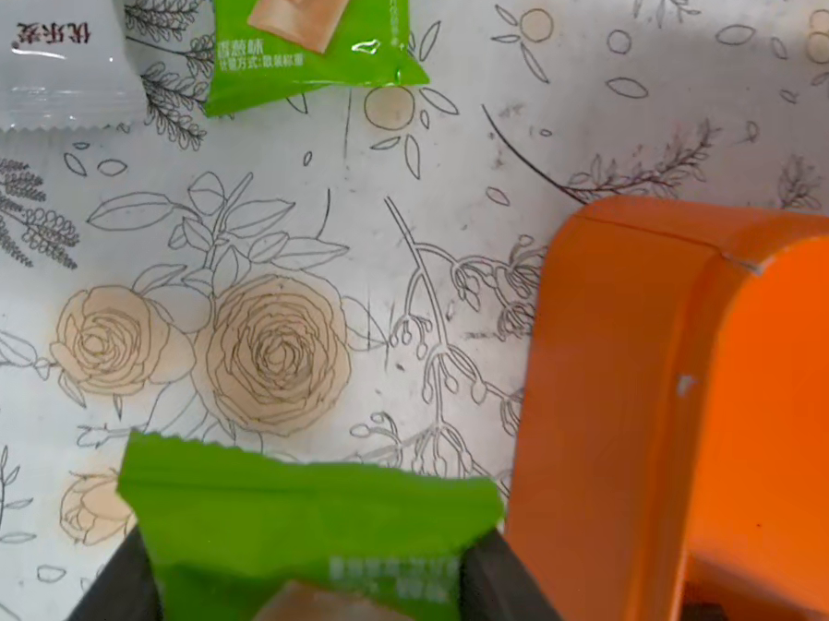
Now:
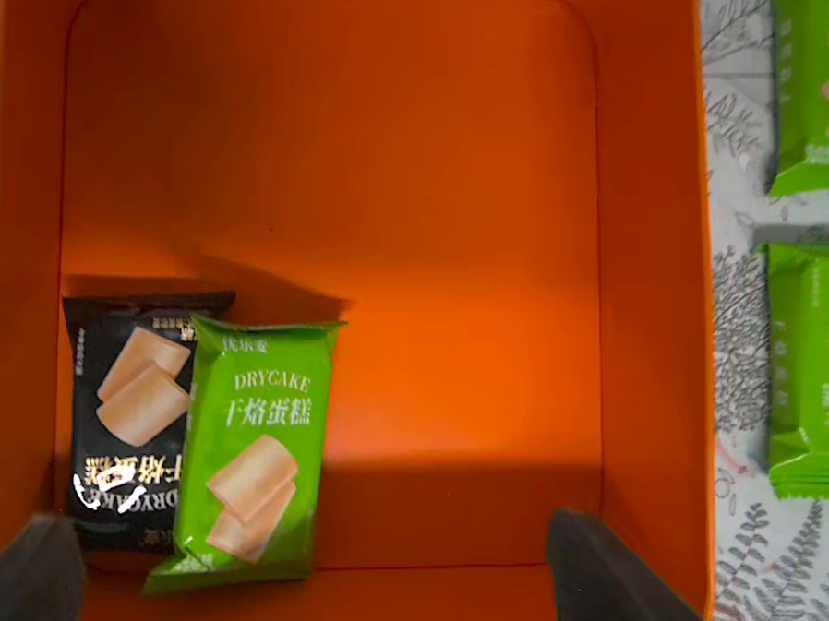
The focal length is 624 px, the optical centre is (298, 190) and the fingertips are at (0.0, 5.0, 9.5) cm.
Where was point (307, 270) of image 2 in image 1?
[790, 575]
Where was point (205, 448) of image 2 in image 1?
out of view
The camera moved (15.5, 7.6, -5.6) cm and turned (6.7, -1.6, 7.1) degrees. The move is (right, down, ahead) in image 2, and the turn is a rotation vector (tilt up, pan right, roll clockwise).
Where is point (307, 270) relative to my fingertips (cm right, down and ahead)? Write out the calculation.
In image 1: (790, 575)
Lens distortion: small
With the camera's turn undone = (790, 575) rotated by (-6.7, 1.6, -7.1) degrees = (914, 621)
Parallax in x = 914 − 307 = 607 px
Pixels from centre = 914 − 298 = 616 px
Depth = (focal length × move right − pixels from centre × move ahead) / parallax = (624 × 15.5 − 616 × (-5.6)) / 607 = (9672 − (-3449.6)) / 607 = 13121.6 / 607 = 21.6 cm
Right of the camera ≈ 0.3 cm
Down from the camera ≈ 2.6 cm
Offset = (right, down, depth) − fingertips = (0.3, 2.6, 21.6) − (0.0, 5.0, 9.5) = (0.3, -2.4, 12.1) cm
Between the fingers? no
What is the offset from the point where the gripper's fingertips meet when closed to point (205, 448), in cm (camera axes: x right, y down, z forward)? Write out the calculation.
In image 1: out of view, so can't triangulate
Depth ≈ 17.9 cm
Right of the camera ≈ -2.7 cm
Down from the camera ≈ 7.0 cm
Offset = (right, down, depth) − fingertips = (-2.7, 7.0, 17.9) − (0.0, 5.0, 9.5) = (-2.7, 2.0, 8.4) cm
Between the fingers? no
